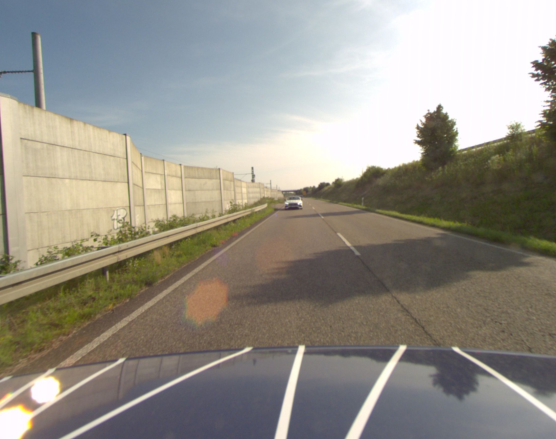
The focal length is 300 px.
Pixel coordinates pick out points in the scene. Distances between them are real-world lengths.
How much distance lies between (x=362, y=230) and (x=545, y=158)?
34.2ft

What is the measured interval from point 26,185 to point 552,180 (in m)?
18.7

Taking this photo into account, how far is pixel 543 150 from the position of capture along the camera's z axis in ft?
47.1

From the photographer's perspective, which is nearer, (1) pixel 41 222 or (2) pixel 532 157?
(1) pixel 41 222

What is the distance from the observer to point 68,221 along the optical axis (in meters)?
10.1

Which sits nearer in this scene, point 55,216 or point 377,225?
point 55,216

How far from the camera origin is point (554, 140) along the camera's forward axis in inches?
523

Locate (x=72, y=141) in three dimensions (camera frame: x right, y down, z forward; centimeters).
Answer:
(-664, -259, 1023)

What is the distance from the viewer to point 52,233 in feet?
31.1

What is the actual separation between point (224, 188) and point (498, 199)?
22.2 meters

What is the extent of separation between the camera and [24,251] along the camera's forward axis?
856 cm

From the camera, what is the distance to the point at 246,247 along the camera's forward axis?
32.1 ft

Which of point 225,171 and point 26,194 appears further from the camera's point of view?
point 225,171

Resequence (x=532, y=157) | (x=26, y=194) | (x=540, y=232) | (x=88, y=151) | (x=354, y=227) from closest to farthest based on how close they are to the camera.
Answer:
(x=26, y=194)
(x=540, y=232)
(x=88, y=151)
(x=354, y=227)
(x=532, y=157)

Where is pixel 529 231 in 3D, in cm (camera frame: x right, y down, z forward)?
(881, 43, 977)

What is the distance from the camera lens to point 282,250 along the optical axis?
9.21 meters

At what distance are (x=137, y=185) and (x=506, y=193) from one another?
18.2 metres

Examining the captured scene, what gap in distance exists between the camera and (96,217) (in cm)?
1123

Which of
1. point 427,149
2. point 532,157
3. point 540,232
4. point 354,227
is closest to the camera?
point 540,232

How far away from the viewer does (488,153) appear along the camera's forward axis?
2061cm

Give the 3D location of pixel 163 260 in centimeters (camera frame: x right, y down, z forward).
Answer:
(-285, 100, 798)

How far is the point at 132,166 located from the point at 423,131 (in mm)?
26060

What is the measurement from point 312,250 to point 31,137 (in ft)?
27.8
